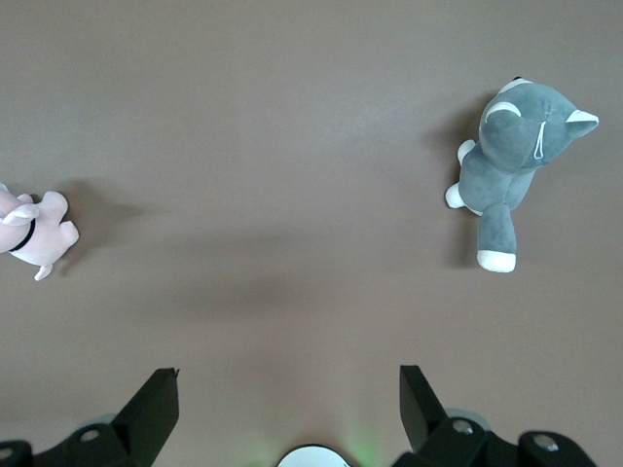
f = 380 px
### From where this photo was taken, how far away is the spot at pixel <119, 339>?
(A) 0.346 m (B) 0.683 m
B

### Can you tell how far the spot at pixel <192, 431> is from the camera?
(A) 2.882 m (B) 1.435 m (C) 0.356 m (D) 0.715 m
D

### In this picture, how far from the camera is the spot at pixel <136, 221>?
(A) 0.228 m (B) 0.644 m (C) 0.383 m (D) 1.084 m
B

